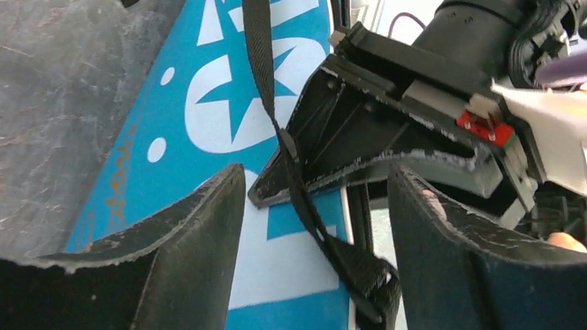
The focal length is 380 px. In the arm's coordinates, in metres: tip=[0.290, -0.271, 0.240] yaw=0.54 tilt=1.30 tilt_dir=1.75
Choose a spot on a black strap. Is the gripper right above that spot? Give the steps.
Black strap: pixel (367, 272)
Going straight down, the gripper lands at: (111, 188)
Offset right in the image ≈ 0.019 m
Offset up in the image ≈ -0.040 m
Image right, in the arm's axes = (cos(yaw), sin(yaw)) = (cos(0.54), sin(0.54)) = (0.858, 0.514)
Image up, in the arm's axes = (-sin(yaw), cos(yaw)) = (-0.514, 0.858)
Move = offset right × image right + offset up × image up = 0.019 × (0.858, 0.514) + (-0.040) × (-0.514, 0.858) = (0.037, -0.025) m
Target = tip + move = (0.290, -0.271) + (0.037, -0.025) = (0.327, -0.296) m
Length of the move = √(0.037² + (-0.025)²) = 0.045 m
Lined up (within 0.02 m)? 0.045 ≥ 0.02, so no
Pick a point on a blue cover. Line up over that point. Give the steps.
Blue cover: pixel (197, 126)
Going straight down, the gripper lands at: (111, 188)
Offset right in the image ≈ 0.021 m
Offset up in the image ≈ 0.037 m
Image right, in the arm's axes = (cos(yaw), sin(yaw)) = (cos(0.54), sin(0.54)) = (0.858, 0.514)
Image up, in the arm's axes = (-sin(yaw), cos(yaw)) = (-0.514, 0.858)
Move = offset right × image right + offset up × image up = 0.021 × (0.858, 0.514) + 0.037 × (-0.514, 0.858) = (-0.001, 0.043) m
Target = tip + move = (0.290, -0.271) + (-0.001, 0.043) = (0.289, -0.228) m
Length of the move = √((-0.001)² + 0.043²) = 0.043 m
Lined up before the move (within 0.02 m)? 0.043 ≥ 0.02, so no
